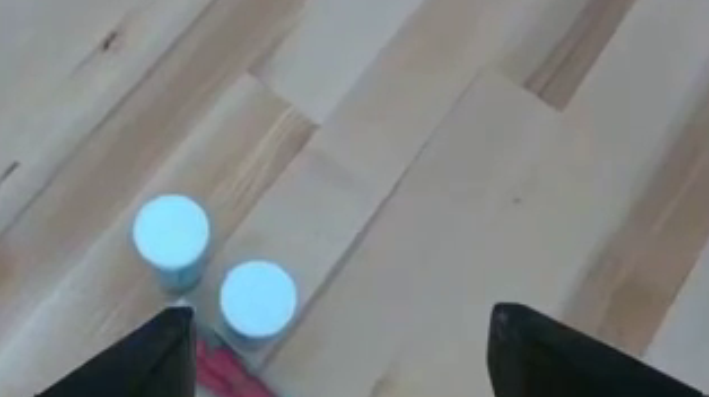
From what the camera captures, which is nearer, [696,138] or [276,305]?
[276,305]

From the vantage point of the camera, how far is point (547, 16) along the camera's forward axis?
1.267ft

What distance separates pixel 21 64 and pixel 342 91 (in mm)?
149

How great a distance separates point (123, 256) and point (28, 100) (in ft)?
0.281

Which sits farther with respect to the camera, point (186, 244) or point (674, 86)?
point (674, 86)

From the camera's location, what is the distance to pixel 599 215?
0.356 meters

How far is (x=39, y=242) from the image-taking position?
0.982 feet

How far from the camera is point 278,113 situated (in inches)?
13.38

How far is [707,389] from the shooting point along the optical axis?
0.339m

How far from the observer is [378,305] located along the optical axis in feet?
1.053

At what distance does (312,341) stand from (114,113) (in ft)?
0.445

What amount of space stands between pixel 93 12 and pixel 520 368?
11.88 inches

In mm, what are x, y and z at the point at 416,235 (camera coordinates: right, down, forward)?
(27, 17, 335)

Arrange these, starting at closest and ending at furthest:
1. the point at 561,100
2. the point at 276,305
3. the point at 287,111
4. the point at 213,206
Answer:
the point at 276,305 < the point at 213,206 < the point at 287,111 < the point at 561,100

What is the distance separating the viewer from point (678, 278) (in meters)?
0.354

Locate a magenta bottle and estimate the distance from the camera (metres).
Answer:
(238, 391), 0.286 metres

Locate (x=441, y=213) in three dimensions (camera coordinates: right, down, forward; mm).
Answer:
(38, 7, 340)

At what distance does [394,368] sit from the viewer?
1.029 ft
